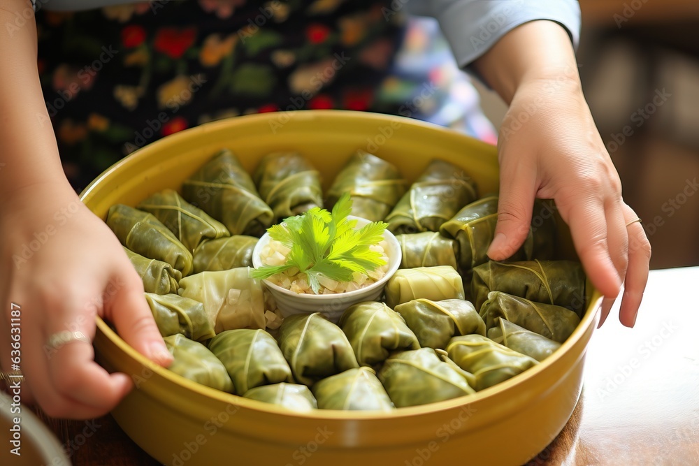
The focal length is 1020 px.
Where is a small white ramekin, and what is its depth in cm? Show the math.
Pixel: (330, 300)
Edge pixels: (273, 295), (398, 267)
Size in the image = sqrt((398 - 273)**2 + (295 - 267)**2) = 128 px
Actual size ~ 7.6 cm
Depth = focal length * actual size / size in the image = 1020 * 7.6 / 128 = 60.6 cm
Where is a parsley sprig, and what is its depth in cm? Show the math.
Pixel: (326, 244)
Edge pixels: (253, 271), (382, 239)
Size in the image = sqrt((382 - 253)**2 + (271 - 239)**2) = 133 px
Actual size ~ 7.9 cm
Depth = focal length * actual size / size in the image = 1020 * 7.9 / 133 = 60.6 cm
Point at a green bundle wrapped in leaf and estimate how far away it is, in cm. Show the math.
Pixel: (532, 282)
Edge pixels: (472, 278), (584, 286)
Size in the image = sqrt((584 - 472)**2 + (286 - 278)**2) = 112 px
Actual size ~ 6.8 cm
Depth = focal length * actual size / size in the image = 1020 * 6.8 / 112 = 61.9 cm
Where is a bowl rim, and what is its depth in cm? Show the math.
Pixel: (328, 413)
Edge pixels: (80, 197), (579, 358)
Size in the image = sqrt((579 - 80)**2 + (358 - 197)**2) = 524 px
Actual size ~ 26.5 cm
Depth = focal length * actual size / size in the image = 1020 * 26.5 / 524 = 51.6 cm
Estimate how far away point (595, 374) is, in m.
0.589
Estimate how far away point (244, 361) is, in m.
0.549
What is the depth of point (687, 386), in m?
0.582
